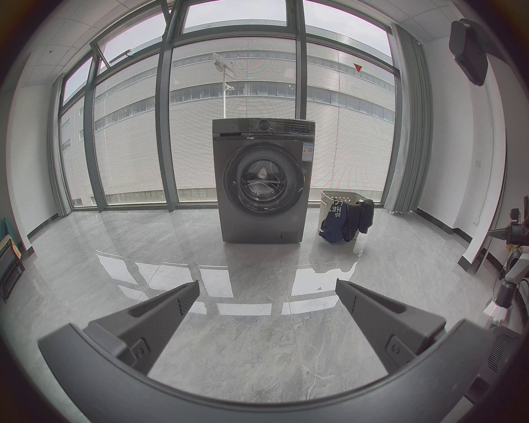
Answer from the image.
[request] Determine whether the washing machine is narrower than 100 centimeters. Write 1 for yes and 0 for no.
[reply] 1
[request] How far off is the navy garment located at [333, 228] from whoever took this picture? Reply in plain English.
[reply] Its depth is about 96.5 centimeters.
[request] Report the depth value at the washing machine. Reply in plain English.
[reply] Depth: 80.1 centimeters.
